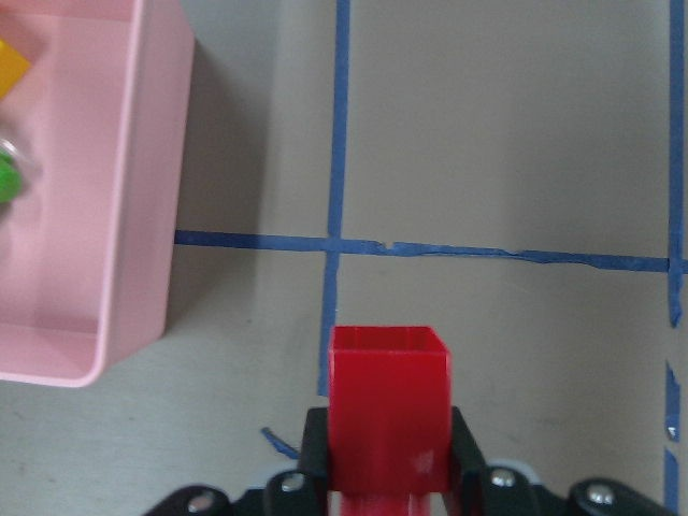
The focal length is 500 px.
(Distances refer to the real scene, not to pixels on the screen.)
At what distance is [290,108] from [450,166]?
120mm

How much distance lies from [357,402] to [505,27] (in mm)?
319

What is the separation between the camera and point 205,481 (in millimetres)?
342

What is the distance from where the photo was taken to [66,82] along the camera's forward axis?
1.156ft

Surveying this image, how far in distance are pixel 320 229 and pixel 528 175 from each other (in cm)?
14.9

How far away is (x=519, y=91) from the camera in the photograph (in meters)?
0.351

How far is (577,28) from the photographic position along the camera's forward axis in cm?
35.2

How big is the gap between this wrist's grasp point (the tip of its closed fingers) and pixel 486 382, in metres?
0.201

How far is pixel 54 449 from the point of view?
1.131 feet

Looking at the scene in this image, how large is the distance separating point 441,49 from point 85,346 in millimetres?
309

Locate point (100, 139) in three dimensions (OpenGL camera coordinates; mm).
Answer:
(-172, 83, -350)

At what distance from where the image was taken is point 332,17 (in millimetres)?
355

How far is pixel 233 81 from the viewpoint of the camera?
354mm

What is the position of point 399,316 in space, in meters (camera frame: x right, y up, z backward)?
(0.037, -0.040, -0.344)

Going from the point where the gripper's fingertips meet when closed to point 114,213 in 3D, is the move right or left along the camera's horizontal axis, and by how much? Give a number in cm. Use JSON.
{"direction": "left", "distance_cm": 12.6}

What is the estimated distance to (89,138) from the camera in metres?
0.350

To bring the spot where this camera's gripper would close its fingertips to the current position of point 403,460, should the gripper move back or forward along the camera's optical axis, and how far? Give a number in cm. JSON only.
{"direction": "back", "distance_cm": 3.2}

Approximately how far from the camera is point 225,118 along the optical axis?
1.156 feet

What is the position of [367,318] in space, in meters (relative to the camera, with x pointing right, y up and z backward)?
(0.014, -0.042, -0.345)

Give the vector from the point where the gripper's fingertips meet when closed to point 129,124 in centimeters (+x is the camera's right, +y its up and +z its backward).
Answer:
(-12.0, 12.5, -9.0)

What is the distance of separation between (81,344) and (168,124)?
0.150 metres

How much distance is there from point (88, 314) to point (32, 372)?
0.100 meters

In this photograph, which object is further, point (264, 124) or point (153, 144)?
point (264, 124)

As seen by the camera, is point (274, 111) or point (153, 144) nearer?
point (153, 144)
